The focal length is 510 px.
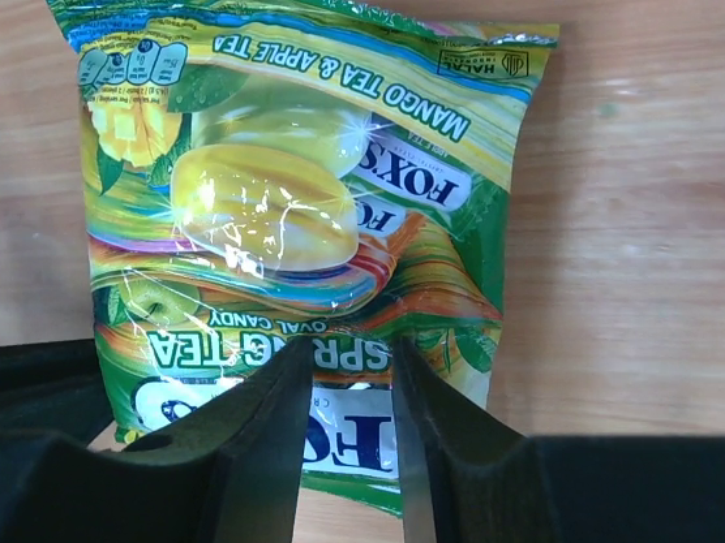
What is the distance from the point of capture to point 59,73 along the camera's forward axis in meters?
0.178

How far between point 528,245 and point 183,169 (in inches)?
3.78

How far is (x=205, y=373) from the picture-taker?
0.503ft

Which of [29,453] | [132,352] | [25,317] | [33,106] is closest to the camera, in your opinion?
[29,453]

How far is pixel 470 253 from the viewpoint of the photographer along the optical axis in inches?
4.95

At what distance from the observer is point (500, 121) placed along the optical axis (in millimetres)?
122

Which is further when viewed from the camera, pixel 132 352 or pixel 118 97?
pixel 132 352

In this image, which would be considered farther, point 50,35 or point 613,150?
point 50,35

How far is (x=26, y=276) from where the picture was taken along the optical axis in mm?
209

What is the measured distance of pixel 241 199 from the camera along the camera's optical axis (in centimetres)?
13.0

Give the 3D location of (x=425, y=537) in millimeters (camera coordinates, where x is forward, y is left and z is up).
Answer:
(70, -9, -37)

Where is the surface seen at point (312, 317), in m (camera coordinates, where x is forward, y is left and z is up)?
(0.139, 0.014, -0.012)

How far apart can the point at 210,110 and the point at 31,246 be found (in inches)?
4.88

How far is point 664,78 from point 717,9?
0.056 ft

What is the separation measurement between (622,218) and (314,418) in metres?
0.102

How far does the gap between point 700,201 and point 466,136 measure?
0.063 metres

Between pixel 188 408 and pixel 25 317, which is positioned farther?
pixel 25 317

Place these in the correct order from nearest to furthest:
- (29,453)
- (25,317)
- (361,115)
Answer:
(29,453), (361,115), (25,317)

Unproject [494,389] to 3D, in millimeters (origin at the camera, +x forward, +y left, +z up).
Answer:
(157, -42, -37)

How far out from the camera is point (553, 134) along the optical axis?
13.3 centimetres

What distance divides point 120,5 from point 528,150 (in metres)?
0.115

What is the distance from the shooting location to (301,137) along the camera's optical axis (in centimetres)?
12.4

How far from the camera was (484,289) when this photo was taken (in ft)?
0.423
